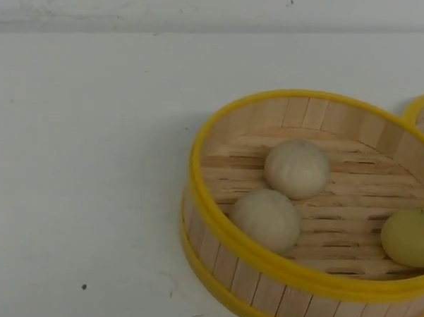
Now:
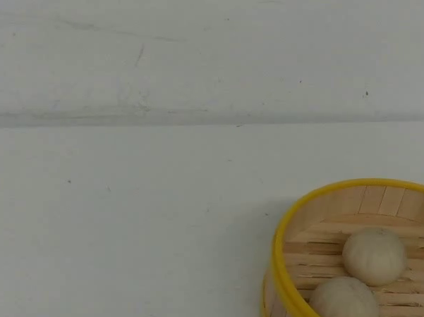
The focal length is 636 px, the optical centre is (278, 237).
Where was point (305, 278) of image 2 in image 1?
[226, 193]
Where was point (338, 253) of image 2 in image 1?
[260, 167]
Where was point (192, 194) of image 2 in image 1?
[106, 107]
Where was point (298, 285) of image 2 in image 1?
[218, 200]
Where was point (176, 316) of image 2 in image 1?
[90, 234]
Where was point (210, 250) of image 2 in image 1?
[126, 165]
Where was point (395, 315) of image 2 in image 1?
[317, 228]
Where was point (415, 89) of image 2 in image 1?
out of view
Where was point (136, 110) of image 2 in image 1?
[42, 16]
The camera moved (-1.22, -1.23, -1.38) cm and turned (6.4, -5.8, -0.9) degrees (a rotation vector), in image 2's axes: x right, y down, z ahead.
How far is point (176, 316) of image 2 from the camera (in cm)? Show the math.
In image 1: (90, 234)
Lens distortion: small
Without the rotation = (90, 234) rotated by (-6.4, 5.8, 0.9) degrees = (157, 302)
Shift in x = 157 - 176 = -19 px
Pixels from centre = 157 - 278 = -121 px
Depth = (focal length · move right - pixels from centre · move ahead) / shift = (636 · (-1.22) - (-121) · (-1.38)) / (-19) = (-775.92 - 166.98) / (-19) = -942.9 / (-19) = 49.6 cm
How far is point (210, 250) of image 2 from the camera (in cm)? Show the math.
In image 1: (126, 165)
Lens distortion: small
Without the rotation = (126, 165) rotated by (-6.4, 5.8, 0.9) degrees = (194, 235)
Shift in x = 194 - 210 = -16 px
Pixels from centre = 194 - 278 = -84 px
Depth = (focal length · move right - pixels from centre · move ahead) / shift = (636 · (-1.22) - (-84) · (-1.38)) / (-16) = (-775.92 - 115.92) / (-16) = -891.84 / (-16) = 55.7 cm
